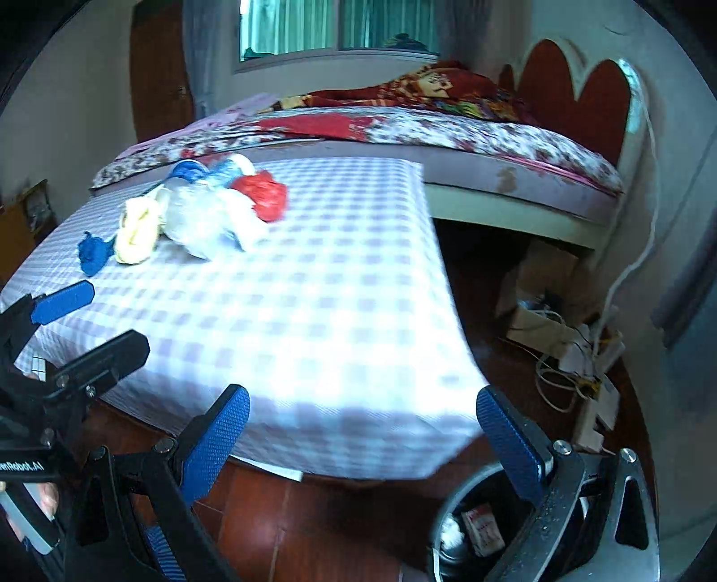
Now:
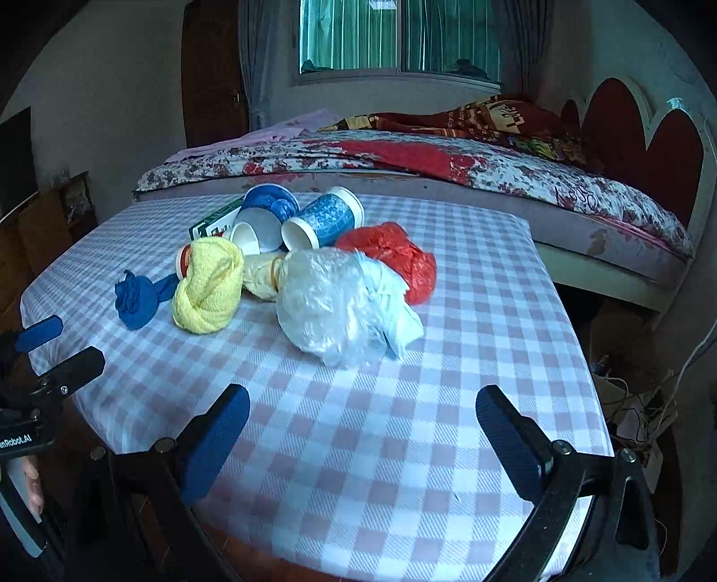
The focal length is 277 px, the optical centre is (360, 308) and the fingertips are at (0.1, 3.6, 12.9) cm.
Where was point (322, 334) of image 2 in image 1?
[187, 233]
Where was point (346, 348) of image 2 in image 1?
[207, 244]
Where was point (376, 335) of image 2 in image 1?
[226, 234]
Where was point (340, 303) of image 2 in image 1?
[200, 215]
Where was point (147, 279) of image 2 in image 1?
[100, 238]
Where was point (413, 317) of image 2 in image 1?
[258, 223]
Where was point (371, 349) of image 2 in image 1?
[225, 245]
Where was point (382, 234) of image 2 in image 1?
[251, 177]
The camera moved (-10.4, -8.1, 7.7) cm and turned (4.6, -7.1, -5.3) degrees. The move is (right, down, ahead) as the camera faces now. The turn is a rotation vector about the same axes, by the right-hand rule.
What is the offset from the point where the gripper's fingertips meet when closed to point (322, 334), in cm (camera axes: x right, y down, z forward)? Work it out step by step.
In image 1: (187, 233)
Lens distortion: too large to triangulate
Depth ≈ 15.7 cm
Right of the camera = (x − centre x) × depth / focal length = (322 − 360) × 15.7 / 277 = -2.2 cm
Down from the camera = (y − centre y) × depth / focal length = (334 − 308) × 15.7 / 277 = 1.5 cm
Offset = (right, down, depth) − fingertips = (-2.2, 1.5, 15.7) − (0.1, 3.6, 12.9) = (-2.3, -2.1, 2.8) cm
Between the fingers? no
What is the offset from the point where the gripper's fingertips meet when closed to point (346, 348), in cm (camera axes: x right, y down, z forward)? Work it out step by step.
In image 1: (207, 244)
Lens distortion: too large to triangulate
Depth ≈ 16.7 cm
Right of the camera = (x − centre x) × depth / focal length = (346 − 360) × 16.7 / 277 = -0.8 cm
Down from the camera = (y − centre y) × depth / focal length = (348 − 308) × 16.7 / 277 = 2.4 cm
Offset = (right, down, depth) − fingertips = (-0.8, 2.4, 16.7) − (0.1, 3.6, 12.9) = (-0.9, -1.2, 3.8) cm
Between the fingers? no
